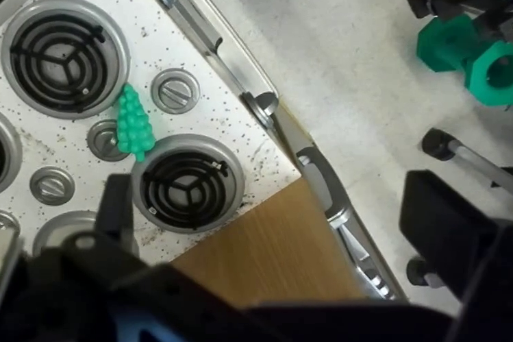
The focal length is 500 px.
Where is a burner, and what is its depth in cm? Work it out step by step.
Pixel: (63, 54)
Edge pixels: (2, 57), (127, 57)
Size in pixels = 127 - 2 = 125 px
Actual size ≈ 13.1 cm
Distance from the camera = focal length · actual size / size in pixels = 500 · 13.1 / 125 = 52.4 cm
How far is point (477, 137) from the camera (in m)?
1.210
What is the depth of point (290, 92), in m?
1.170
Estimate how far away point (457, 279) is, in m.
0.130
